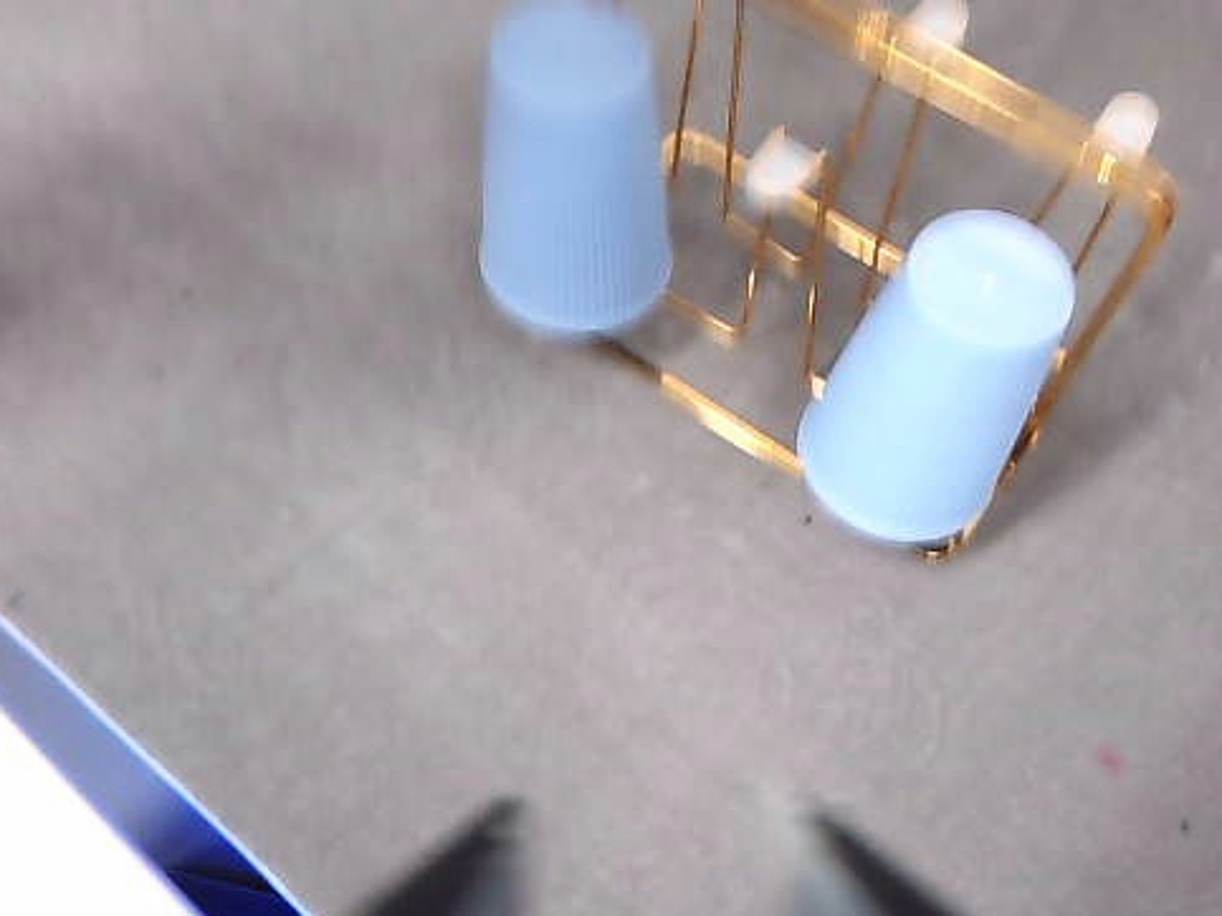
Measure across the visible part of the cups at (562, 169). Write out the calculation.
Real span ≈ 6.7 cm
Endpoints: (481, 169), (664, 169)
Span in the image = 664 - 481 = 183 px
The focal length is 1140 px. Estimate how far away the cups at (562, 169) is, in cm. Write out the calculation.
Depth = focal length × real span / span in the image = 1140 × 6.7 / 183 = 41.7 cm
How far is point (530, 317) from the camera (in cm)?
46.1
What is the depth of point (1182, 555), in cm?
50.2
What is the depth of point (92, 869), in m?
0.432
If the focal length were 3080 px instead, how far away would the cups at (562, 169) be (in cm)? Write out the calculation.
Depth = focal length × real span / span in the image = 3080 × 6.7 / 183 = 112.8 cm
